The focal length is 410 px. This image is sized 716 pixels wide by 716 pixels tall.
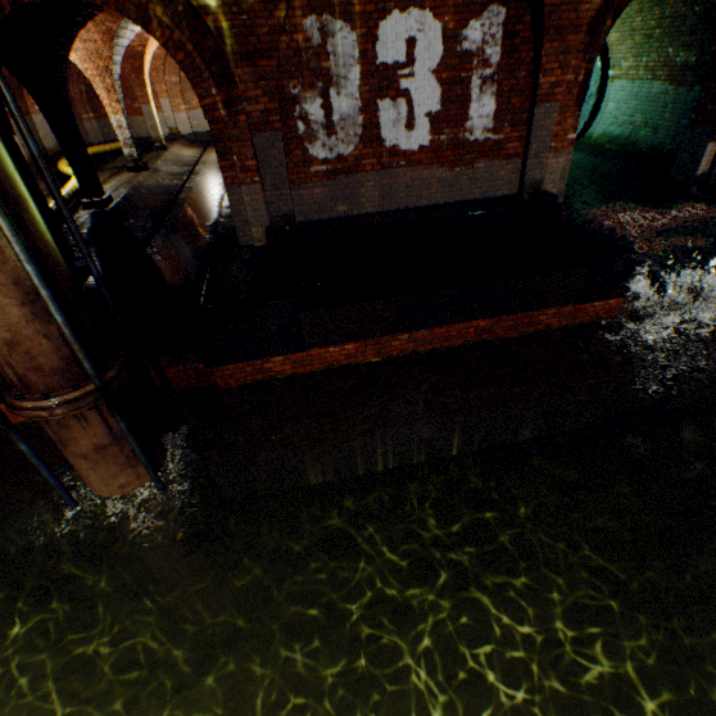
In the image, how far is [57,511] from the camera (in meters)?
7.95

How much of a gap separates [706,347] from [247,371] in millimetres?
9844

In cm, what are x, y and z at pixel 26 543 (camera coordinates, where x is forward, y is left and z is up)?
(826, 671, -378)

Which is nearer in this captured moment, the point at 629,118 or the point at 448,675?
the point at 448,675

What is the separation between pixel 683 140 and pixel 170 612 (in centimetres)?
1475

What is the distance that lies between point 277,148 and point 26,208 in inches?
169

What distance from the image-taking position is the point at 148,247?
10.3 metres

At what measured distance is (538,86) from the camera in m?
7.36

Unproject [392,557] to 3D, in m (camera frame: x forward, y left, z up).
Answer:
(8.22, -0.71, -4.13)

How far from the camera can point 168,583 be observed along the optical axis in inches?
264

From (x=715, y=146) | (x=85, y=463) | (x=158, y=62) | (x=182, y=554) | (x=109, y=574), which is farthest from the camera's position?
(x=158, y=62)

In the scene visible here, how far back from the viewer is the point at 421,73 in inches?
281

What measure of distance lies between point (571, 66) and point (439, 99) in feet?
7.81

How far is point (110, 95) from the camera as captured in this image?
14.5 m

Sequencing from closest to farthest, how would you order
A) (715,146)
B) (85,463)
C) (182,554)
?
(85,463)
(182,554)
(715,146)

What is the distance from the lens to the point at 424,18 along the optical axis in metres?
6.74

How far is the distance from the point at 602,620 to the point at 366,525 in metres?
4.68

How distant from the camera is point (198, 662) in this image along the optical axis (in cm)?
711

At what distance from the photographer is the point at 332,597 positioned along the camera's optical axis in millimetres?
7727

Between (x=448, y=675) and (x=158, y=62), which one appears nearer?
(x=448, y=675)

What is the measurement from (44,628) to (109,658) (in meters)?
1.55

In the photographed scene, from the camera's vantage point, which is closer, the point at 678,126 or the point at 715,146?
the point at 715,146

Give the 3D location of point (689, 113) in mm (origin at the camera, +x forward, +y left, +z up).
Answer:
(9837, -7826, 5722)
